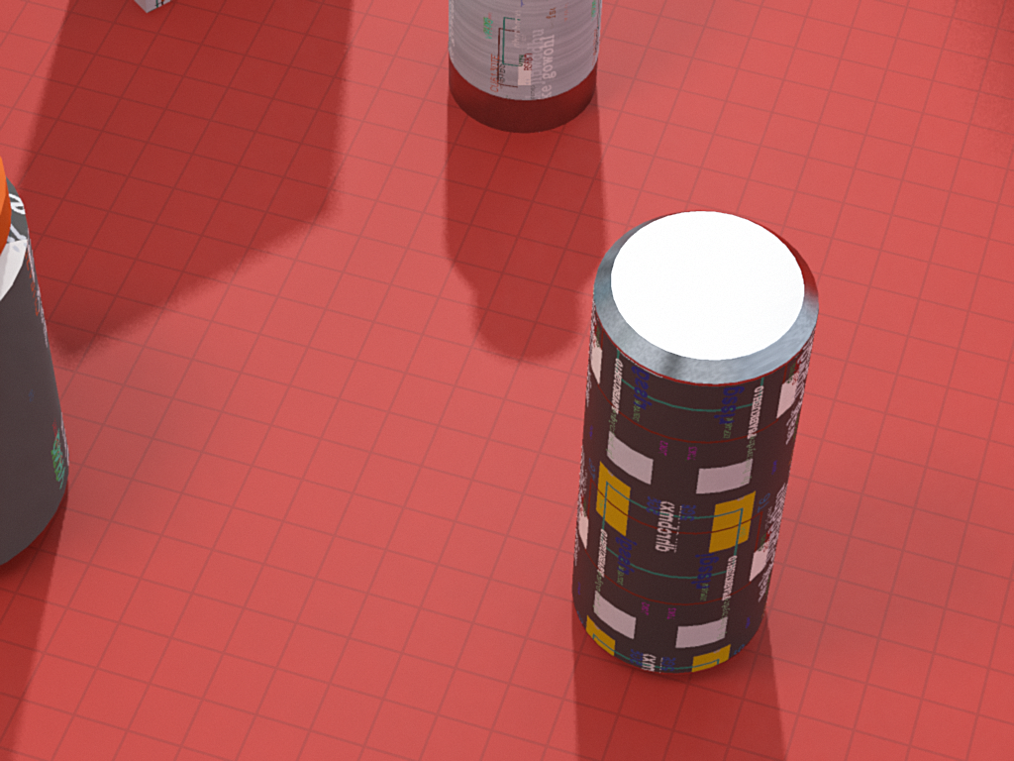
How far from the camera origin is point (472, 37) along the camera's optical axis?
80.9 cm

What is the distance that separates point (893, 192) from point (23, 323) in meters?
0.288

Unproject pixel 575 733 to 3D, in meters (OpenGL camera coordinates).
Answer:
(0.018, -0.093, -0.700)

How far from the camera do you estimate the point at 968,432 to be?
0.765 meters

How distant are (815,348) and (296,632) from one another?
17.9cm

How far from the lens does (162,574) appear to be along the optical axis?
2.390ft

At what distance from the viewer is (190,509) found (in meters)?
0.742

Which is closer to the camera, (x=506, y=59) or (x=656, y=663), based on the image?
(x=656, y=663)

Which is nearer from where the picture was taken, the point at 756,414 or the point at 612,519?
the point at 756,414

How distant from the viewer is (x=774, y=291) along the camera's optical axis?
620 mm

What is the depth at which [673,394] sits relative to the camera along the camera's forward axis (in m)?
0.613

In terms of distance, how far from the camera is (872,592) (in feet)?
2.395

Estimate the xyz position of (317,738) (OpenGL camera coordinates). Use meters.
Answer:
(-0.050, -0.094, -0.698)

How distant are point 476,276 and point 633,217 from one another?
2.11 inches

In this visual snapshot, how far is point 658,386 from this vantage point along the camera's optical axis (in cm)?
61.4

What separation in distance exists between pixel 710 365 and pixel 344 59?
0.922ft

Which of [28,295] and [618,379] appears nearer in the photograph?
[618,379]

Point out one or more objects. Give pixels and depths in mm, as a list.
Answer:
- can (688, 436): 624 mm
